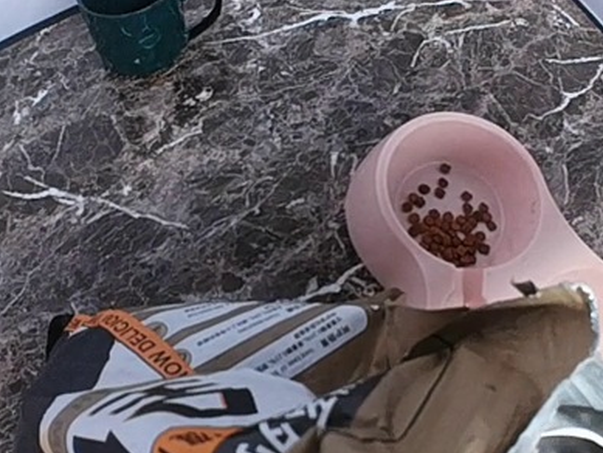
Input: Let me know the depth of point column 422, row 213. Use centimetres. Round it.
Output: 41 cm
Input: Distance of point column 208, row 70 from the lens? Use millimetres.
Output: 465 mm
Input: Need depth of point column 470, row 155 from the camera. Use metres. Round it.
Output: 0.42 m
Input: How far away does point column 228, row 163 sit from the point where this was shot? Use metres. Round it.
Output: 0.43 m
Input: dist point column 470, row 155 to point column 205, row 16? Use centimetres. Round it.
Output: 29 cm
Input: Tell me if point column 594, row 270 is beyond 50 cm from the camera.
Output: No
